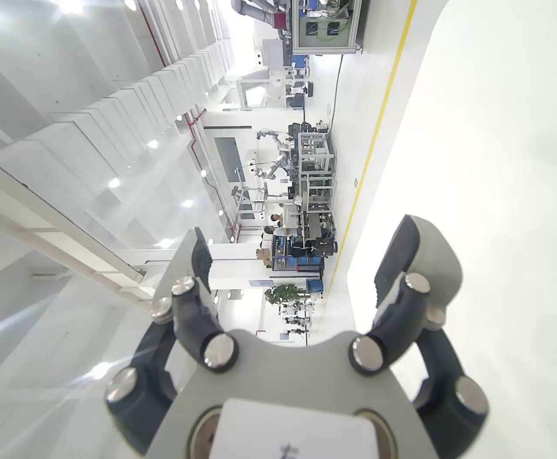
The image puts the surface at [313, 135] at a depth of 4.44 m.
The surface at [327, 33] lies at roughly 2.46 m from the camera.
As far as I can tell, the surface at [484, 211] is 0.26 m from the camera.
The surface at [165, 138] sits 4.82 m from the camera.
